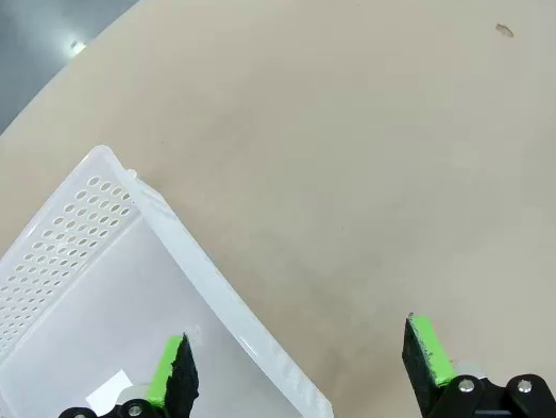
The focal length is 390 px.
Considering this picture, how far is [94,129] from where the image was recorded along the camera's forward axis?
0.942ft

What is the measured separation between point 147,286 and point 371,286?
155 mm

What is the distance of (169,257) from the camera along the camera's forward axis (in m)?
0.261

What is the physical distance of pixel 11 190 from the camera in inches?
11.69

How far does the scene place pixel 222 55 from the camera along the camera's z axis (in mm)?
277

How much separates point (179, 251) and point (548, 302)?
238 mm

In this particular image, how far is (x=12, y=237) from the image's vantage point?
0.291 metres

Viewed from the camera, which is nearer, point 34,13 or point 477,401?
point 477,401

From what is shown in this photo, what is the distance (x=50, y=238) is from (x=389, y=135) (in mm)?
233

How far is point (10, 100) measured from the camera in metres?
1.382

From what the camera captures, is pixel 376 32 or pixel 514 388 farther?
pixel 376 32

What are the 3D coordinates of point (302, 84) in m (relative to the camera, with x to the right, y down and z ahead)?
(0.017, -0.088, 0.262)

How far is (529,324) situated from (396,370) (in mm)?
98

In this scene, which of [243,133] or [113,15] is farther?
[113,15]

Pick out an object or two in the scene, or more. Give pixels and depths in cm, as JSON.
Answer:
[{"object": "basket", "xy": [103, 306], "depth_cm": 26.5}]

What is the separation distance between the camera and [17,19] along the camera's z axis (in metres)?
1.478

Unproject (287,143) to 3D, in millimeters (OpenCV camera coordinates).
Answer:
(6, -45, 258)

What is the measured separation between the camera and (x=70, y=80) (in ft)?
0.985
